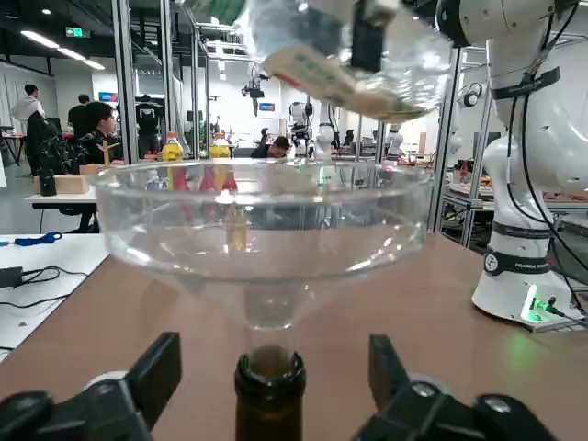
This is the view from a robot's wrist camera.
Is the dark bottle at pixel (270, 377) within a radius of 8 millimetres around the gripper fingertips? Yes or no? No
